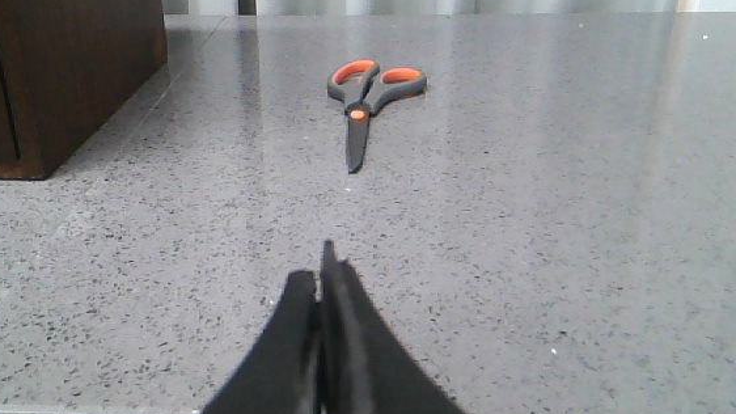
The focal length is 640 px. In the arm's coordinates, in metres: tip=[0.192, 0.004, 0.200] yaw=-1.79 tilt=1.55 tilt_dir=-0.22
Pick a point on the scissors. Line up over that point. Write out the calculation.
Scissors: pixel (363, 106)
Where the gripper would land: below the image
Gap right in the image: about 0.029 m
Gap up in the image: about 0.355 m
Image right, in the arm's axes = (cos(yaw), sin(yaw)) = (cos(-1.79), sin(-1.79)) = (-0.217, -0.976)
Image up, in the arm's axes = (-sin(yaw), cos(yaw)) = (0.976, -0.217)
Move = gap right * image right + gap up * image up = 0.029 * (-0.217, -0.976) + 0.355 * (0.976, -0.217) = (0.340, -0.105) m
Goal = tip + move = (0.192, 0.004) + (0.340, -0.105) = (0.532, -0.101) m
Distance to move = sqrt(0.340^2 + (-0.105)^2) = 0.356 m
Lined up to begin with (within 0.02 m)? 0.356 >= 0.02, so no
